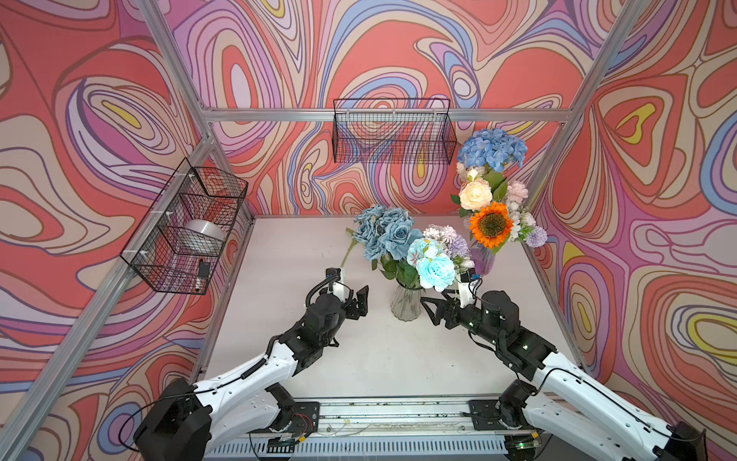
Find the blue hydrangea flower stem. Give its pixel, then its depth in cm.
(495, 148), 75.2 cm
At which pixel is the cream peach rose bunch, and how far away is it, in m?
(480, 188), 0.726 m
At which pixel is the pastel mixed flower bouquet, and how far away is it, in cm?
(524, 228), 79.2 cm
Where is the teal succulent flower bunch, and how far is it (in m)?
(384, 233), 0.669 m
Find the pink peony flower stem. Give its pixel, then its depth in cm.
(516, 192), 85.8 cm
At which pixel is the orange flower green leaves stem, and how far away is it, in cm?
(491, 226), 68.0 cm
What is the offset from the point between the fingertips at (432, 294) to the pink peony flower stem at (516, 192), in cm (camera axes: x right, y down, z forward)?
27.9, -29.5, 9.4
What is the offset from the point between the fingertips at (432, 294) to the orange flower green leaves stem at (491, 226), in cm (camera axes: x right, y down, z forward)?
12.7, -18.1, -8.4
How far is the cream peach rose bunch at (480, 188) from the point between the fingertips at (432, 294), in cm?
30.7
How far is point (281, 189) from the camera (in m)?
1.18
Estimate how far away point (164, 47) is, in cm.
75.5
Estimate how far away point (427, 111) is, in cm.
91.2
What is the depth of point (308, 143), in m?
1.03
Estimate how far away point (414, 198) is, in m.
1.23
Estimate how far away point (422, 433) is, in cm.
72.4
